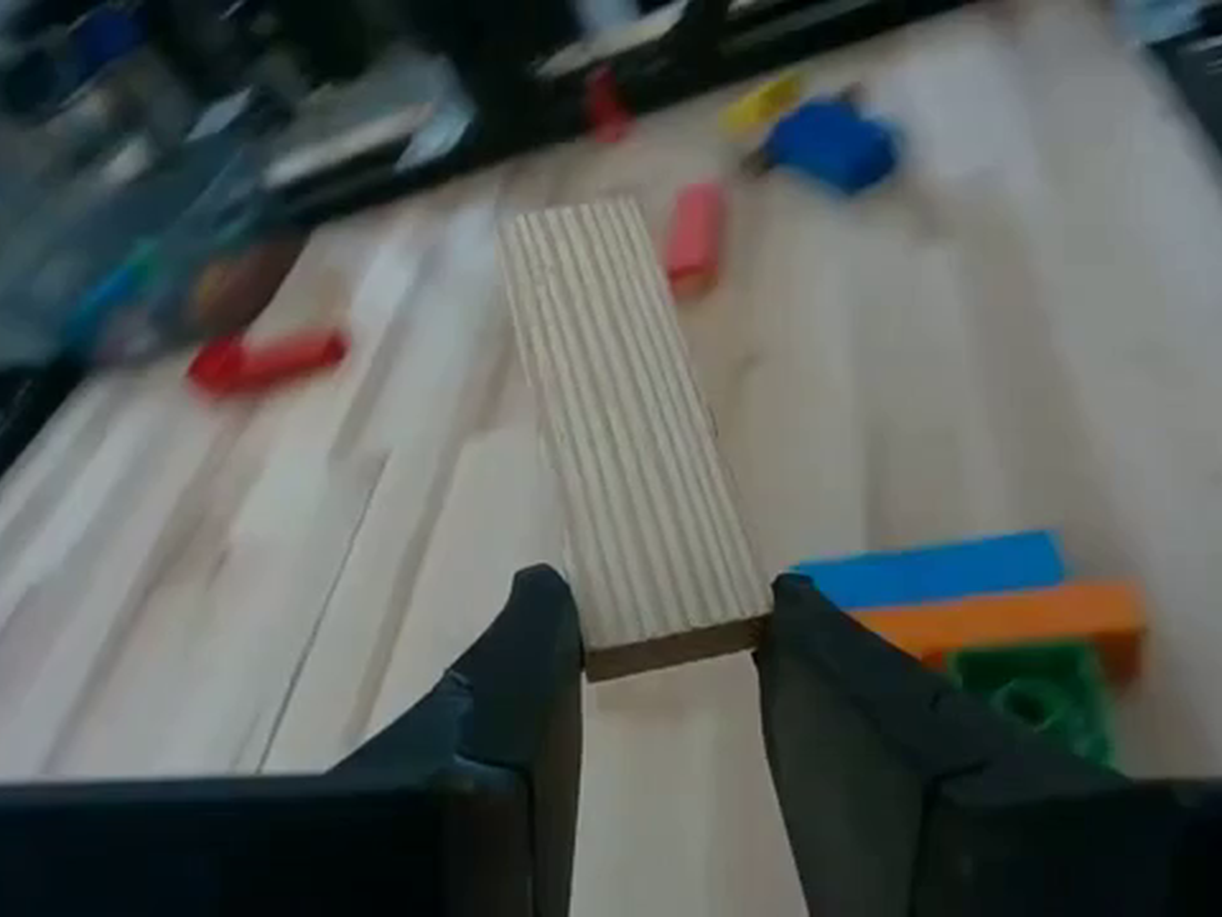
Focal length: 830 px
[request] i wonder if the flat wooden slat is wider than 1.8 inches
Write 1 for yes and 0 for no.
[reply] 0
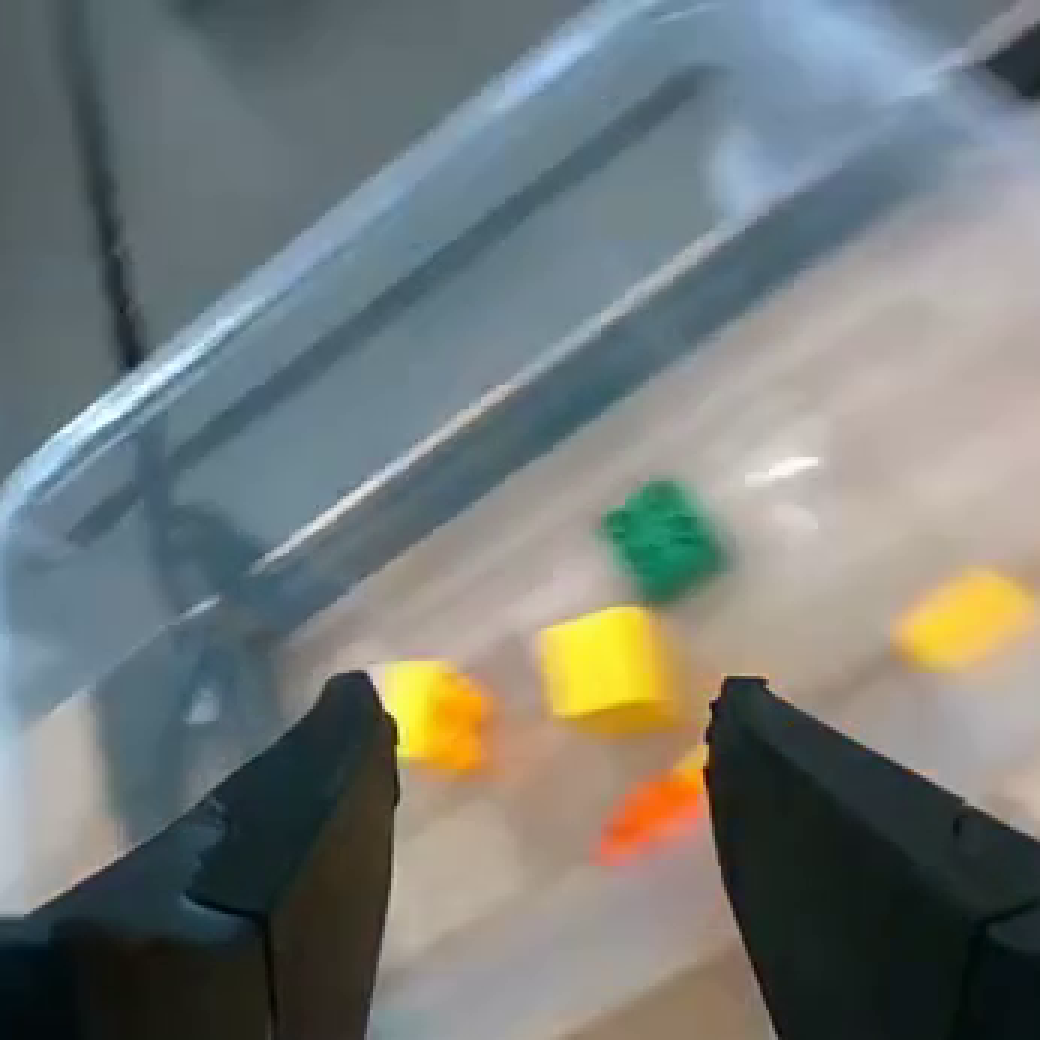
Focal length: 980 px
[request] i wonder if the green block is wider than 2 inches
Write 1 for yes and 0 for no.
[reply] 0
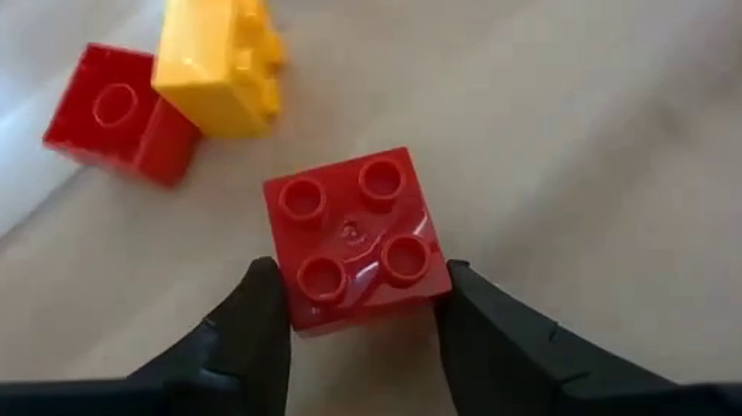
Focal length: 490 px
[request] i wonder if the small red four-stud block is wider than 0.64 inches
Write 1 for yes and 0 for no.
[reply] 1
